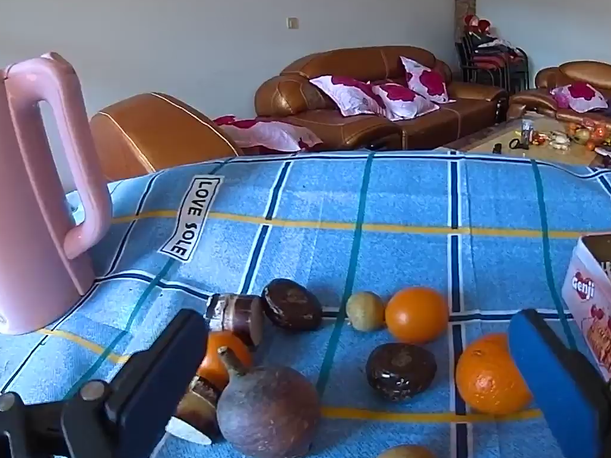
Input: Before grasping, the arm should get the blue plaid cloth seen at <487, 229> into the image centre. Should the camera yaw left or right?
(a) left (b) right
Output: b
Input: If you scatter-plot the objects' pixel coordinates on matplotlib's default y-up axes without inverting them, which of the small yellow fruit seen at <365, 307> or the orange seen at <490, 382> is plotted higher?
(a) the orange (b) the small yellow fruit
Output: a
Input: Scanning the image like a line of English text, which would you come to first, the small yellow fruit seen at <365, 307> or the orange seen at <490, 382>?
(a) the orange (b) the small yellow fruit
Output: b
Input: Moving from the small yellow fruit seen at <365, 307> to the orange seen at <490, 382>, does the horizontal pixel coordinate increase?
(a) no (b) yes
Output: b
